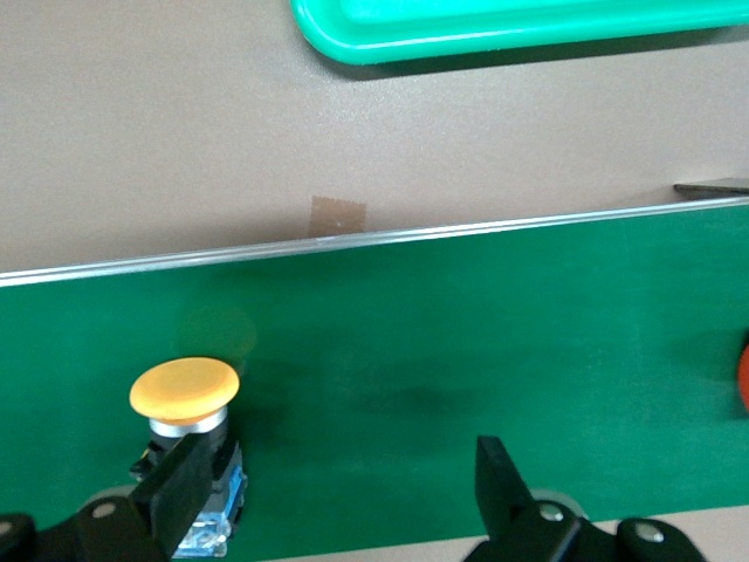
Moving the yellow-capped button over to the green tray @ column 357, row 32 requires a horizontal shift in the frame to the right.
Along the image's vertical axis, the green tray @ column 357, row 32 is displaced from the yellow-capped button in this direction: up.
